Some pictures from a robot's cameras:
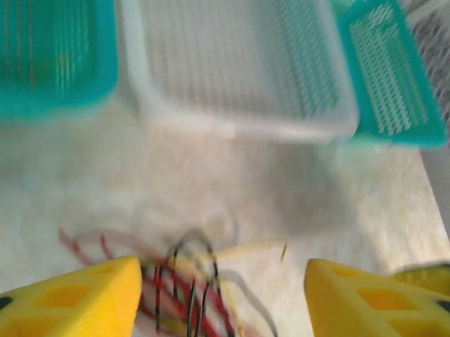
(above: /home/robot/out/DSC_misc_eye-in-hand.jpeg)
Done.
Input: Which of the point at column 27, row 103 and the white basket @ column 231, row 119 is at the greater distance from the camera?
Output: I think the white basket @ column 231, row 119.
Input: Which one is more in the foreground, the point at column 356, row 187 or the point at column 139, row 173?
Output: The point at column 139, row 173, by the look of it.
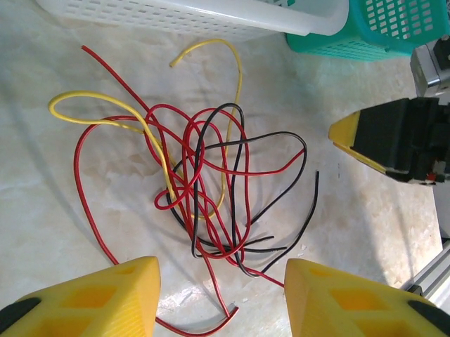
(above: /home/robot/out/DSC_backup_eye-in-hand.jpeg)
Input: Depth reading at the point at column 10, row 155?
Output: I'd estimate 182 mm.
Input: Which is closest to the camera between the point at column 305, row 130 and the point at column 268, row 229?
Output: The point at column 268, row 229 is nearer.
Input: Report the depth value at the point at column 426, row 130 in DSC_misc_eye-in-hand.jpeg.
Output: Somewhere near 478 mm.
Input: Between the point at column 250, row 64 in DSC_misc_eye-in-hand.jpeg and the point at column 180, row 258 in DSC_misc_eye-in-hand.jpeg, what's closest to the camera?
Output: The point at column 180, row 258 in DSC_misc_eye-in-hand.jpeg.
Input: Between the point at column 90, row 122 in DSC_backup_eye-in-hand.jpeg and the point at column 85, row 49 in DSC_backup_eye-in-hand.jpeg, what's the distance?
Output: I get 58 mm.
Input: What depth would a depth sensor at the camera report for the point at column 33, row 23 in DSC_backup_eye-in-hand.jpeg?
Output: Its depth is about 196 mm.
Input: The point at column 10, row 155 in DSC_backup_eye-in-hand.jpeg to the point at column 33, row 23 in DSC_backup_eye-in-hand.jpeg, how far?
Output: My estimate is 97 mm.
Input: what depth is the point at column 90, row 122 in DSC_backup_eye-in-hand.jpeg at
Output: The depth is 205 mm.
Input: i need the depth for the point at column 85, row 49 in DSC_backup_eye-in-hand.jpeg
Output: It's 211 mm away.
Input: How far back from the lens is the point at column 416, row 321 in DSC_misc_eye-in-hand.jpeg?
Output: Roughly 58 mm.
